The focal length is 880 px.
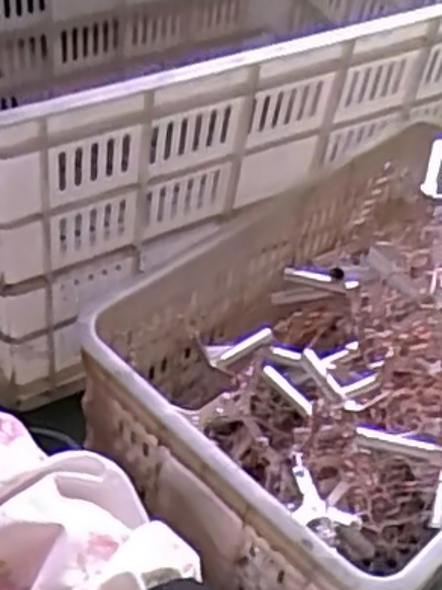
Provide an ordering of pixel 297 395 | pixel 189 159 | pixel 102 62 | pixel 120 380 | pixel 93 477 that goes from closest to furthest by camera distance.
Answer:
pixel 93 477 → pixel 120 380 → pixel 297 395 → pixel 189 159 → pixel 102 62

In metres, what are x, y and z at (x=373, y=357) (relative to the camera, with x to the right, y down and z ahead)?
(0.150, 0.063, 0.873)

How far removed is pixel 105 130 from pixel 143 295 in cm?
14.5

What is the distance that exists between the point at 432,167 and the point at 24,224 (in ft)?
1.303

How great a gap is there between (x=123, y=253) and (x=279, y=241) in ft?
0.692

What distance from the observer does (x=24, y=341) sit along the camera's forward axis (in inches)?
35.67

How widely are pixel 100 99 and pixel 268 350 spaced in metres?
0.281

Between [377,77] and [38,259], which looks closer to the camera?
[38,259]

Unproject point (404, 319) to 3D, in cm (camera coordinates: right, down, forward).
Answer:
(17.2, 2.4, 83.1)

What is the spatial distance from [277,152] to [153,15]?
16.83 inches

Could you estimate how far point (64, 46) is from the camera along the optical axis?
1161mm

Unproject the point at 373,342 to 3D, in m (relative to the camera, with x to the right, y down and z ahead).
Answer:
(0.149, 0.047, 0.865)

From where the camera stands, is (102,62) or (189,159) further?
(102,62)

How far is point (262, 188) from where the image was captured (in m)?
0.936

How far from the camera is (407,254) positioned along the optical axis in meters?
0.875

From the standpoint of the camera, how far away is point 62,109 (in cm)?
71.8

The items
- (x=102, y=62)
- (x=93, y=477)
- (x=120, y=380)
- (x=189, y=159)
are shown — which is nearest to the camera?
(x=93, y=477)

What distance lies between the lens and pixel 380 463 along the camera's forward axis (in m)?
0.749

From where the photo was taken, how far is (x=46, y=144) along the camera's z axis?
0.739 metres

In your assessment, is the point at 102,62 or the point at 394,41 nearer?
the point at 394,41

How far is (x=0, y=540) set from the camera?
1.001 ft

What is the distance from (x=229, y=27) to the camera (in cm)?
127.9

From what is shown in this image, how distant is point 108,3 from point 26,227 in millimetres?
494
